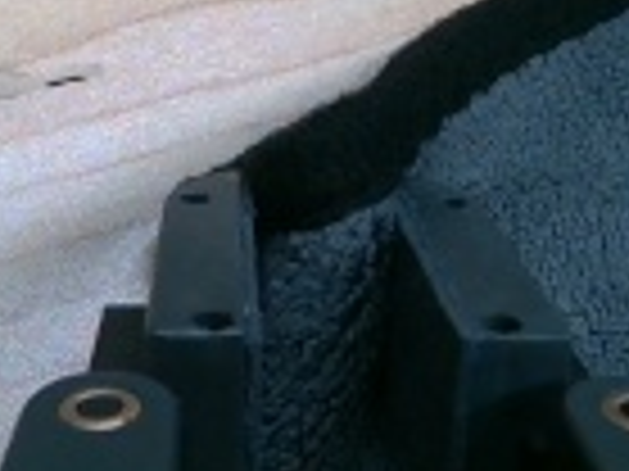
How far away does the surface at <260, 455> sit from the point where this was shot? Approx. 8.7 cm
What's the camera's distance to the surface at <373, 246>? Approx. 9.8 cm
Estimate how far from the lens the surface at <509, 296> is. Approx. 8.2 cm
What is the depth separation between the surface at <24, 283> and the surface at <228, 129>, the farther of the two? Approx. 2.1 cm
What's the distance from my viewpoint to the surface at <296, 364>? Approx. 9.2 cm
